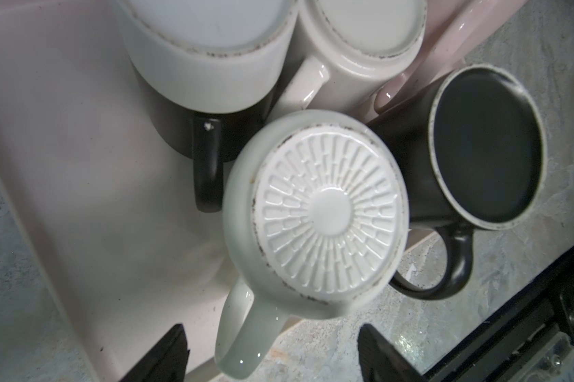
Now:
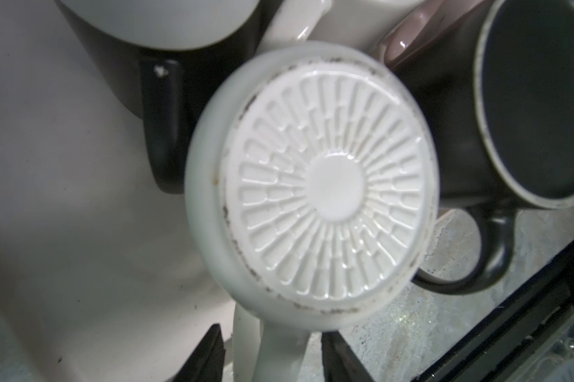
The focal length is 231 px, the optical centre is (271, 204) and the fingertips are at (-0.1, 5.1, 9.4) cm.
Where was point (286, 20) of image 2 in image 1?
[297, 89]
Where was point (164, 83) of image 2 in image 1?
[210, 134]
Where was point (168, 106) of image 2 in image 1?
[211, 150]
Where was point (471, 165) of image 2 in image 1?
[433, 196]
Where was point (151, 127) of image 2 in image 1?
[197, 163]
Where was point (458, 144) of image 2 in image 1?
[422, 181]
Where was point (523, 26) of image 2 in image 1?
[464, 100]
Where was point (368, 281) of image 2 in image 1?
[352, 281]
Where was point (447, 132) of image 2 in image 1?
[414, 172]
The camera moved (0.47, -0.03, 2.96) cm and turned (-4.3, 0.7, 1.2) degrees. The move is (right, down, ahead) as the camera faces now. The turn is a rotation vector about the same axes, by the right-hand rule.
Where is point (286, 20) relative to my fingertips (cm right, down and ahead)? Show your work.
Match in image 1: (297, 89)
Lens distortion: small
Corrected for the turn = (297, 89) rotated by (4.3, -0.7, -1.2) degrees = (292, 66)
Parallax in y = 66 - 20 = 46 px
Pixels from centre = 66 - 204 = -138 px
Depth = (focal length * move down - pixels from centre * move ahead) / parallax = (231 * (-0.03) - (-138) * 2.96) / 46 = (-6.93 - (-408.48)) / 46 = 401.55 / 46 = 8.7 cm
Right of the camera ~ 0.6 cm
Down from the camera ~ -6.5 cm
From the fingertips = (right, down, depth) - fingertips = (0.6, -6.5, 8.7) - (-0.1, 5.1, 9.4) = (0.7, -11.6, -0.7) cm
Between the fingers? no
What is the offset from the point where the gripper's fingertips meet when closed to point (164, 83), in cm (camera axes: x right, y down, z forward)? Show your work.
Match in image 1: (210, 134)
Lens distortion: small
Corrected for the turn = (210, 134) rotated by (4.3, -0.7, -1.2) degrees = (204, 116)
Parallax in x = 204 - 164 = 40 px
Pixels from centre = 204 - 271 = -67 px
Depth = (focal length * move right - pixels from centre * move ahead) / parallax = (231 * 0.47 - (-67) * 2.96) / 40 = (108.57 - (-198.32)) / 40 = 306.89 / 40 = 7.7 cm
Right of the camera ~ -3.6 cm
Down from the camera ~ -3.8 cm
From the fingertips = (right, down, depth) - fingertips = (-3.6, -3.8, 7.7) - (-0.1, 5.1, 9.4) = (-3.5, -8.9, -1.7) cm
Between the fingers? no
